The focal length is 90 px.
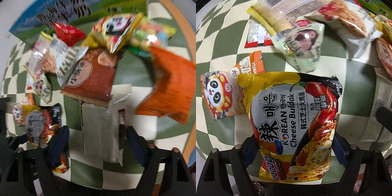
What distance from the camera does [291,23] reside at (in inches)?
3.58

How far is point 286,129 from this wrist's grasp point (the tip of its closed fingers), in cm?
5.7

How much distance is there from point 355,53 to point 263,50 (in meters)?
0.13

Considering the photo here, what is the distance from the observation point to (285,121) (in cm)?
7.4

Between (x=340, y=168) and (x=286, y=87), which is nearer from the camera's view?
(x=286, y=87)

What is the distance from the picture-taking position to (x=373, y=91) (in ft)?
0.33

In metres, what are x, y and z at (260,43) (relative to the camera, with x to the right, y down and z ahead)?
(-0.050, -0.082, 0.116)

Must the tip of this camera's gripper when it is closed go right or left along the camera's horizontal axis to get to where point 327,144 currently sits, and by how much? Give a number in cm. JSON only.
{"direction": "right", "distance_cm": 3.2}

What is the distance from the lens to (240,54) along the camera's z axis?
12.1 centimetres

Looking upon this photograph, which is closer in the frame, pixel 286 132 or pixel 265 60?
pixel 286 132

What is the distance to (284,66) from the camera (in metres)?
0.12

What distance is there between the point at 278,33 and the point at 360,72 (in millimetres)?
120

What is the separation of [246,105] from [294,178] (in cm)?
9.8

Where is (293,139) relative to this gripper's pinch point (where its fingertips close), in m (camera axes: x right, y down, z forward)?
(-0.001, -0.005, -0.055)

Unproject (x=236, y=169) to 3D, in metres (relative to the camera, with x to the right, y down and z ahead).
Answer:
(-0.040, 0.048, 0.039)

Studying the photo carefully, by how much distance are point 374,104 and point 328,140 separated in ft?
0.32

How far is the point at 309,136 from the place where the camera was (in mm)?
75

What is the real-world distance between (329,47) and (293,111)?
96mm

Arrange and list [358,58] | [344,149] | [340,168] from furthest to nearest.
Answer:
[340,168] → [358,58] → [344,149]

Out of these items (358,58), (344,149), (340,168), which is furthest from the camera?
(340,168)

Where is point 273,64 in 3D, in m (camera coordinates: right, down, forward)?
(-0.027, -0.044, 0.115)

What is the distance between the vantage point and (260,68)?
10.9cm

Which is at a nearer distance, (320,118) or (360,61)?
(320,118)

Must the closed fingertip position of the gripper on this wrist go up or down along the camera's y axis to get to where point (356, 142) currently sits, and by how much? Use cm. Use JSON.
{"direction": "down", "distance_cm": 3.1}

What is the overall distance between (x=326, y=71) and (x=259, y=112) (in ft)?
0.29

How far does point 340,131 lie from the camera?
0.372 feet

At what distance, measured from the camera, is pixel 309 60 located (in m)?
0.11
